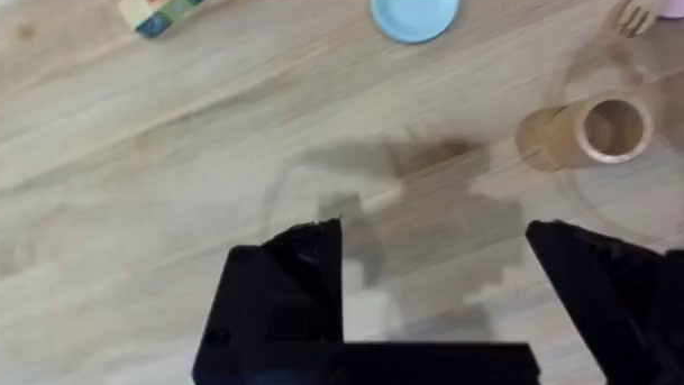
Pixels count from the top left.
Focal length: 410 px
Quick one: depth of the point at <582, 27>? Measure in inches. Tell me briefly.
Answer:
Maybe 14.8 in.
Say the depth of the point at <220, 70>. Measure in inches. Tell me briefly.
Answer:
About 16.2 in from the camera.
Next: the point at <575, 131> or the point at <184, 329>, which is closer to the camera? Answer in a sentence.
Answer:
Pretty sure it's the point at <575, 131>.
